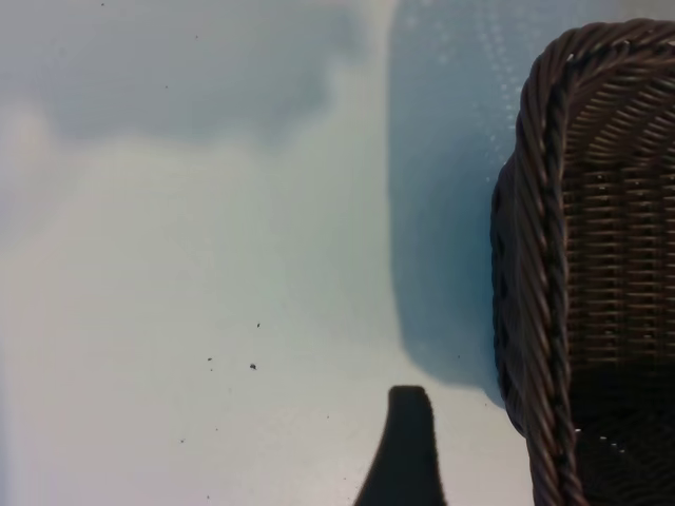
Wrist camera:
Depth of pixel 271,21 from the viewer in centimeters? ~26.2cm.
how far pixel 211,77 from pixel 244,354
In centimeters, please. ~13.2cm.
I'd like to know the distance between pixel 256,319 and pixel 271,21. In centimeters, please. ~14.3cm.
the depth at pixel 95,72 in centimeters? ~24.8cm.
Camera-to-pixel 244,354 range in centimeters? ~26.2cm.
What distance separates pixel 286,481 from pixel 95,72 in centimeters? ~21.2cm.
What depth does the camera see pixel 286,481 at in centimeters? ~26.7cm.
